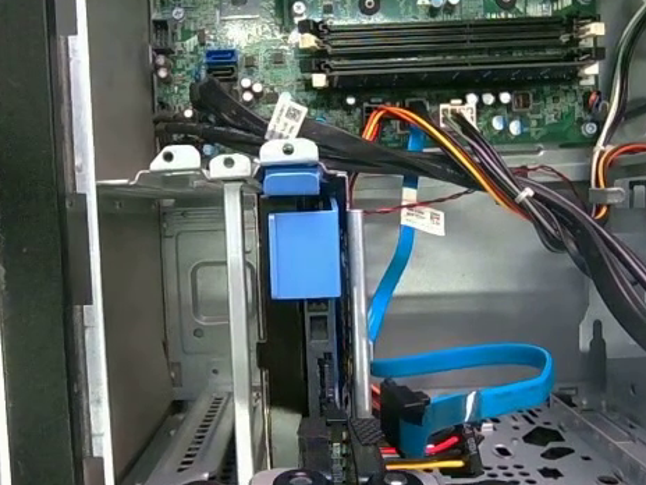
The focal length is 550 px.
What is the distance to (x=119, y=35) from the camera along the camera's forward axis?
23.9 centimetres

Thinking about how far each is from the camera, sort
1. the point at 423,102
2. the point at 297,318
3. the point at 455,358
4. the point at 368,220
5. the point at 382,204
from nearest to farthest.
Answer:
the point at 297,318 → the point at 455,358 → the point at 382,204 → the point at 423,102 → the point at 368,220

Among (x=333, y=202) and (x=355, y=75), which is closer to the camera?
(x=333, y=202)

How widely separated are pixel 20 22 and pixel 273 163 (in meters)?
0.080

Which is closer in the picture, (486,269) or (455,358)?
(455,358)

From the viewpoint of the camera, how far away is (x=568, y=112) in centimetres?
31.0

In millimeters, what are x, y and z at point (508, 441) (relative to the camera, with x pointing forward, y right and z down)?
(284, 94, 101)

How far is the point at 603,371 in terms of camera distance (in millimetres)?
331

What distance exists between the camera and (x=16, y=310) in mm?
150

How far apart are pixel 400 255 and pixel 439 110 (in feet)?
0.274

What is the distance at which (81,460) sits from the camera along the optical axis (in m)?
0.158

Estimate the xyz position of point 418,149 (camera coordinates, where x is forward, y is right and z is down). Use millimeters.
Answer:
(272, 47, -46)

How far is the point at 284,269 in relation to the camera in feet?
0.552

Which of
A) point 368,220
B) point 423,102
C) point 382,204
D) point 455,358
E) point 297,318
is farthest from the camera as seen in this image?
point 368,220

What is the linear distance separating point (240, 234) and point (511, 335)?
0.731 ft

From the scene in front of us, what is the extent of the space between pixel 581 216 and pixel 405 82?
113mm

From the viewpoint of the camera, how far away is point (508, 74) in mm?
293

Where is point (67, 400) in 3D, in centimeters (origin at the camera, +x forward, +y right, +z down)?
(15.2, -7.2, 4.4)

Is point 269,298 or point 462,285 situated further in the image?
point 462,285

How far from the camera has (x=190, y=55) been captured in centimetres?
30.2

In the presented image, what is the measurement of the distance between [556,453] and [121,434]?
0.199 m

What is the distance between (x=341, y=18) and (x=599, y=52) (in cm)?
13.7

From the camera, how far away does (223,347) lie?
325 mm
